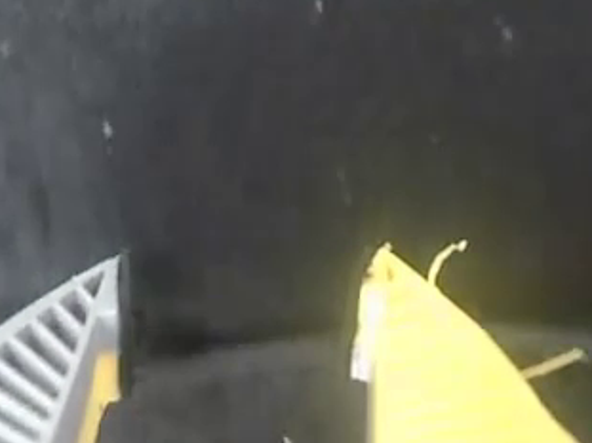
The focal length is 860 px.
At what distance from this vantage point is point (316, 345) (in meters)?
0.13

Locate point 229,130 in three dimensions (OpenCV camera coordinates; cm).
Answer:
(-0.9, -1.3, 12.1)

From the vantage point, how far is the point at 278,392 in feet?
0.45

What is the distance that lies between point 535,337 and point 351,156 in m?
0.04

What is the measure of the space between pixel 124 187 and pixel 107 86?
15mm

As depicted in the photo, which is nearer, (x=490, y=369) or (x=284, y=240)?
(x=490, y=369)

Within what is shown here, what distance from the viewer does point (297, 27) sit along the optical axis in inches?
4.62

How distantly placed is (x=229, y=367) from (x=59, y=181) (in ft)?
0.13

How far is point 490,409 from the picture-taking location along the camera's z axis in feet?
0.32

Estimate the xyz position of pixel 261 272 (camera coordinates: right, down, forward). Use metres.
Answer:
(-0.005, 0.008, 0.129)

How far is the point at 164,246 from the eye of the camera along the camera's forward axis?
12.6 cm

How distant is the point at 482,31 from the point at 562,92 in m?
0.01

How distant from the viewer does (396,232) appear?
129mm

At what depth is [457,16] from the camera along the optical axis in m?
0.12

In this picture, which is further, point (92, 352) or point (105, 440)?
point (105, 440)

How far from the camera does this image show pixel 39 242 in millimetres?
123

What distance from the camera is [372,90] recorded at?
122 mm

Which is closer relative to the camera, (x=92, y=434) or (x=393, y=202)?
(x=92, y=434)

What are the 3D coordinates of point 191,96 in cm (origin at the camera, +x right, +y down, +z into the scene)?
(-1.4, -1.7, 11.9)

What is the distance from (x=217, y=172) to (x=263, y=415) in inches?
1.59
